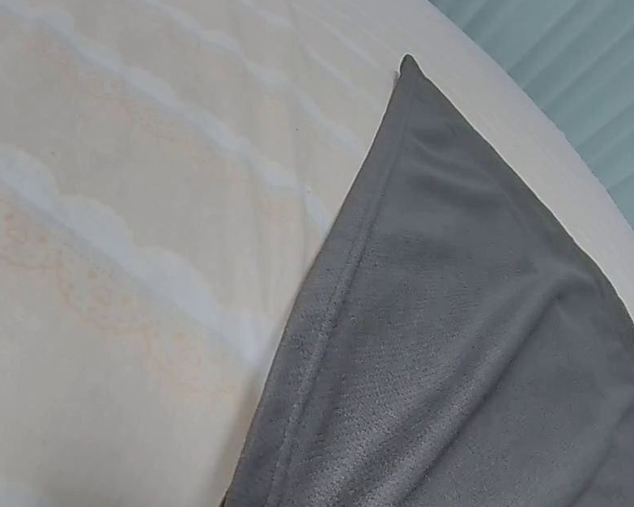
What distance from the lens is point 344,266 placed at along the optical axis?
0.528ft

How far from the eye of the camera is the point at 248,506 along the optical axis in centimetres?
8.9

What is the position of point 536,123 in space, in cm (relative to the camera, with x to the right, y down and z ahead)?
(45.7, -28.8, 88.1)

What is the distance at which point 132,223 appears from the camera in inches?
4.83

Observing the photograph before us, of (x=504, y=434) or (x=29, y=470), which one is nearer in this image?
(x=29, y=470)

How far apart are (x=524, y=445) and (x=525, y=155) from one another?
46.2cm

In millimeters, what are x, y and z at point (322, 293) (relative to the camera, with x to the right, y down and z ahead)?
(2, 13, 146)

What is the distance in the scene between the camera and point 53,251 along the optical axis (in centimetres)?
10.2

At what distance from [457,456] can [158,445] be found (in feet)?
0.372

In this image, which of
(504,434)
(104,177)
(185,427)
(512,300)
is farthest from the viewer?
(512,300)

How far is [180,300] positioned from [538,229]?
0.301m

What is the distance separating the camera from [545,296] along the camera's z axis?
0.257 metres

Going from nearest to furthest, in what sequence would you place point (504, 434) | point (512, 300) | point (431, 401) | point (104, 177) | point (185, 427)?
1. point (185, 427)
2. point (104, 177)
3. point (431, 401)
4. point (504, 434)
5. point (512, 300)

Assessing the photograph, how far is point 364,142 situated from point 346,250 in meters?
0.103

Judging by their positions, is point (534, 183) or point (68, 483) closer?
point (68, 483)

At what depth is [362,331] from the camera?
149 millimetres

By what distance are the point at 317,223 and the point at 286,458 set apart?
98 millimetres

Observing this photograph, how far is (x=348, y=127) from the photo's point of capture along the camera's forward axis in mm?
250

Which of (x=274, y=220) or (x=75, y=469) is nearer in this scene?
(x=75, y=469)

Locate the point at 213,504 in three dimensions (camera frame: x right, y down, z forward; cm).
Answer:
(-2.4, 6.0, 8.7)

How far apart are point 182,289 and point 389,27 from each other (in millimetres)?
505

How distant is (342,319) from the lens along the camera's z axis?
0.144 meters

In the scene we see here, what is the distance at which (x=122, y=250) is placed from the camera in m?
0.115
